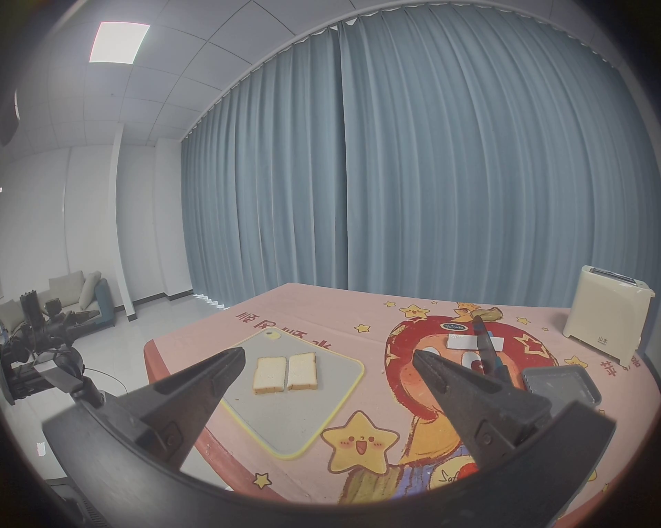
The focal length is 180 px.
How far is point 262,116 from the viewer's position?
51.49 inches

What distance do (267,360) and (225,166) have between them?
2151 mm

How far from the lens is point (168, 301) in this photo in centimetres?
240.2

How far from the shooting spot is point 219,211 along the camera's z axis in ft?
5.995

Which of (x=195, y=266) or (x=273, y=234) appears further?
(x=195, y=266)

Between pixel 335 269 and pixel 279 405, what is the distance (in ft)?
3.316

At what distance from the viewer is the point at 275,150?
1279 mm

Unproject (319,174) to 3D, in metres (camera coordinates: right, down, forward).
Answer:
(-0.073, -0.619, 1.144)

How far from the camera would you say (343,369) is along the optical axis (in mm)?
273

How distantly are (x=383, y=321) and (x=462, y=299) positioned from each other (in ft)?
2.486

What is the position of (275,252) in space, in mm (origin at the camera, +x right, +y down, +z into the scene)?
(-469, -105, 1494)

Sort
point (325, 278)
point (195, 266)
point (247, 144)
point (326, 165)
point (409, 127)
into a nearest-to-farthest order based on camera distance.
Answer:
point (409, 127)
point (326, 165)
point (325, 278)
point (247, 144)
point (195, 266)

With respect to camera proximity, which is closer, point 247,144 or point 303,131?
point 303,131

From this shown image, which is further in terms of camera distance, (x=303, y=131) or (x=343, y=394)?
(x=303, y=131)

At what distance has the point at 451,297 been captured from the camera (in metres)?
0.898

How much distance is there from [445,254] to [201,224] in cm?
275.9

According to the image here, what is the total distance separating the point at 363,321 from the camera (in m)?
0.433

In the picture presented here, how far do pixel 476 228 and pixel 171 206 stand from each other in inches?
150.30

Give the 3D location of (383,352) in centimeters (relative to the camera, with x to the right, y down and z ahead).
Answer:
(10.0, 16.7, 31.2)

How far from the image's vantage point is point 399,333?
1.201ft

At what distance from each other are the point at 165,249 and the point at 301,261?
2671 millimetres

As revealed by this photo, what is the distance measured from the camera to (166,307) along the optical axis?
217.7 centimetres

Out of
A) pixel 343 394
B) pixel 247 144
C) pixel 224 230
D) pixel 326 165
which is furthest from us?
pixel 224 230
